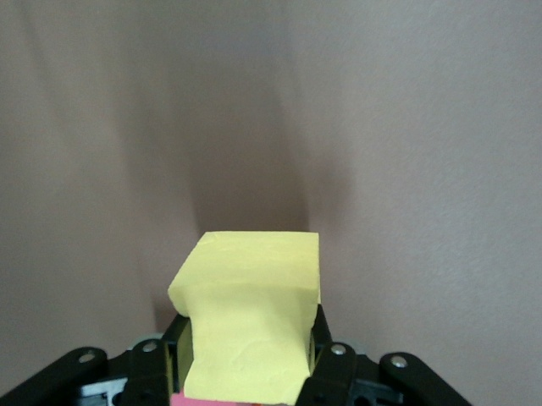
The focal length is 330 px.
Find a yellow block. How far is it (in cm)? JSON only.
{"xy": [246, 287], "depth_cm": 13.0}
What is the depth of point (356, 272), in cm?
20.5
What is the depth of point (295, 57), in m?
0.186
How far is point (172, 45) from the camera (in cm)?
20.1
